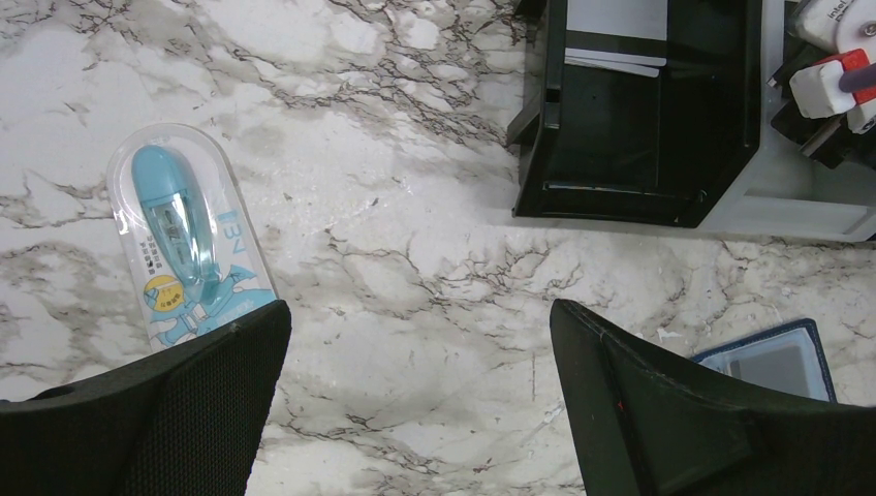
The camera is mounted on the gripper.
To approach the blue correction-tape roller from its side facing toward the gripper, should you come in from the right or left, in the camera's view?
right
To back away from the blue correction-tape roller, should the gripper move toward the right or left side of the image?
right
